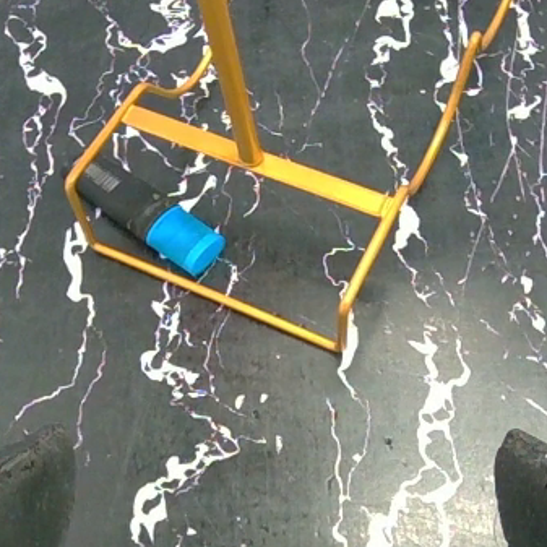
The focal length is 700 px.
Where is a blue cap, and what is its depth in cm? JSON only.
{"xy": [189, 244], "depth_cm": 35.8}
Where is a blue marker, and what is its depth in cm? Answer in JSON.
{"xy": [146, 215], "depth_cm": 36.5}
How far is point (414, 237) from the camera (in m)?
0.366
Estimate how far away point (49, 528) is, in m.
0.135
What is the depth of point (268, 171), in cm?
33.2
